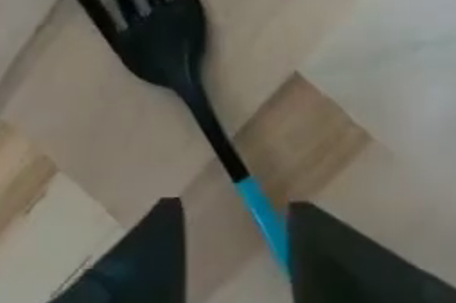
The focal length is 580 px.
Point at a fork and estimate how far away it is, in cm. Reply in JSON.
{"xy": [157, 36], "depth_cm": 12.5}
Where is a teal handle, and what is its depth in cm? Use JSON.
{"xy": [270, 219], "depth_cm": 12.9}
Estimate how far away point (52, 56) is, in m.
0.133
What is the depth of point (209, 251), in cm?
13.5
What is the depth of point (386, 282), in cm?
7.2
